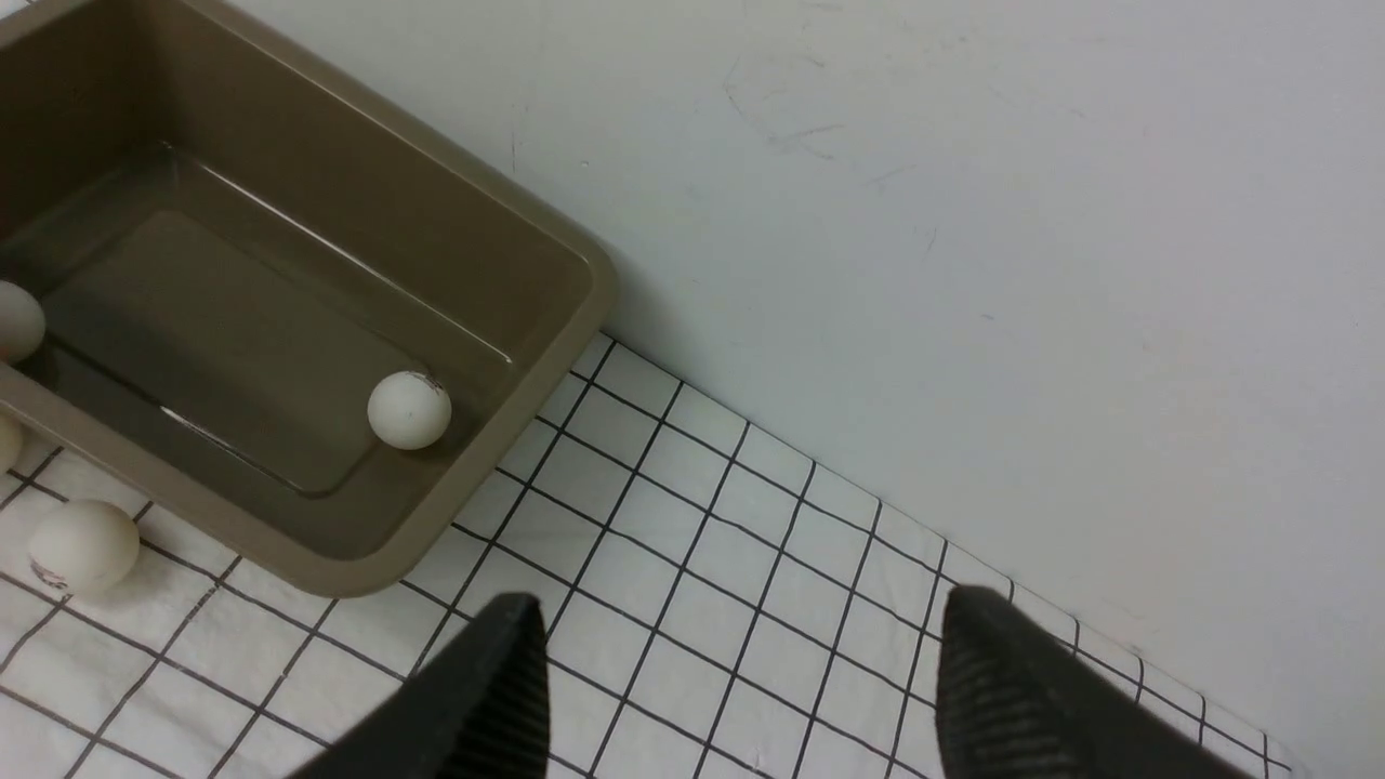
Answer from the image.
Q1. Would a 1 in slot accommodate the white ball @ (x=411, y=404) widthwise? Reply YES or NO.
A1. NO

